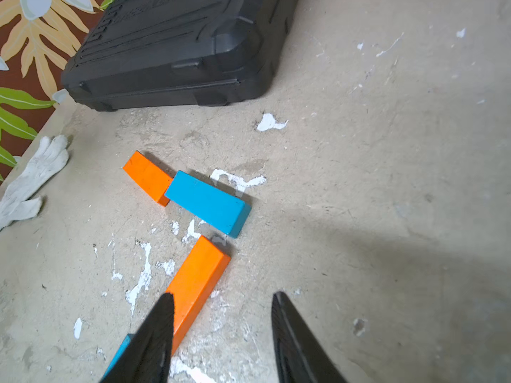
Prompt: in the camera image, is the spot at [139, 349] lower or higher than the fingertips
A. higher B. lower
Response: B

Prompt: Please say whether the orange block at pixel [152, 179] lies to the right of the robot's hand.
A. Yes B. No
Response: B

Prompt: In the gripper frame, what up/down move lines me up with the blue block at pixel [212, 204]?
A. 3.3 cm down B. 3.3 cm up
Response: A

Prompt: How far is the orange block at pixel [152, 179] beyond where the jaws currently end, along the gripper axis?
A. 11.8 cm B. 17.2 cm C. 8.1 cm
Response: B

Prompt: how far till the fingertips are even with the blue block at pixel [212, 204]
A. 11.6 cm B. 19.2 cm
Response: A

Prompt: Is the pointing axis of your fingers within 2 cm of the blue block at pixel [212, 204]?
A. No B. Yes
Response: A

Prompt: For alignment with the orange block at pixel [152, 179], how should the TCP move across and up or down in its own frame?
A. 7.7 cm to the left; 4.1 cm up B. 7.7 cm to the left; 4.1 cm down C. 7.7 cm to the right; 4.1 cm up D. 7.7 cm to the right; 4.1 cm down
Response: B

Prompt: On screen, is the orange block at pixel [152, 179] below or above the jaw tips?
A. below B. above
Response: B

